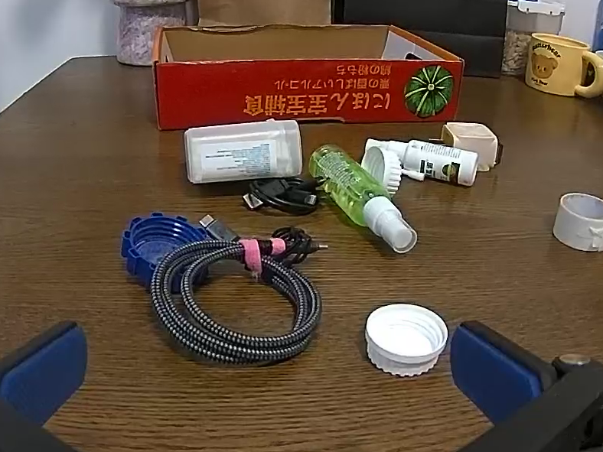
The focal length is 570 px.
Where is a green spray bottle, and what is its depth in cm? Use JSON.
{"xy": [354, 192], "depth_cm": 39.5}
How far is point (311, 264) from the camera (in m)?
0.355
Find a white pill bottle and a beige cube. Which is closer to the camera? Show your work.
White pill bottle: pixel (243, 151), depth ≈ 41.5 cm
Beige cube: pixel (473, 140), depth ≈ 48.1 cm
Depths: 41.5 < 48.1
Closer to the camera: white pill bottle
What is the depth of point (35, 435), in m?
0.068
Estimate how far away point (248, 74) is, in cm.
55.6
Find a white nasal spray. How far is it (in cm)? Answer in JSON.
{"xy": [431, 161], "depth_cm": 46.3}
